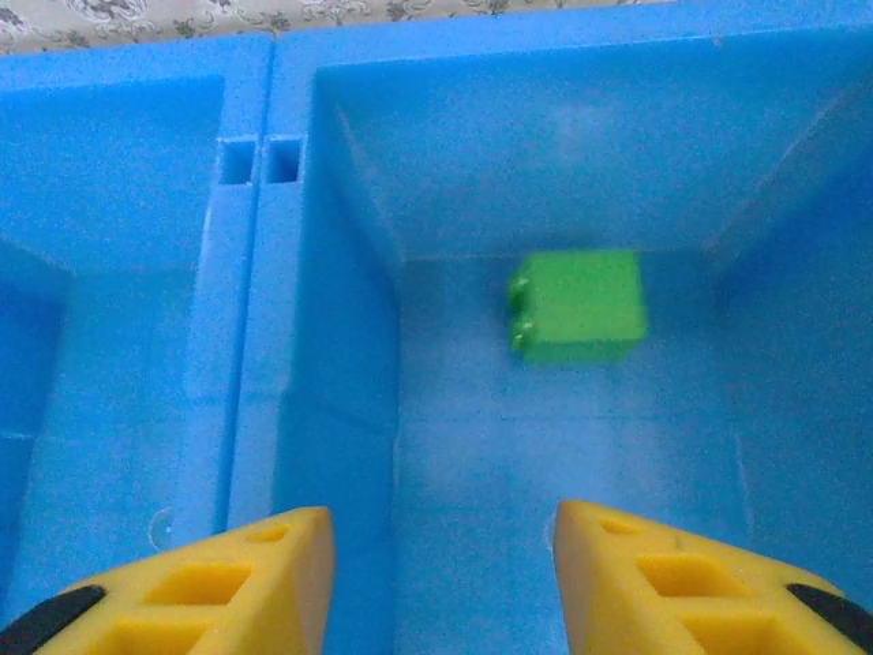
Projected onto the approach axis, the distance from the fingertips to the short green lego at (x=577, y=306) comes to 95 mm.
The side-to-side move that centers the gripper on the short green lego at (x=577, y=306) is 46 mm to the right.
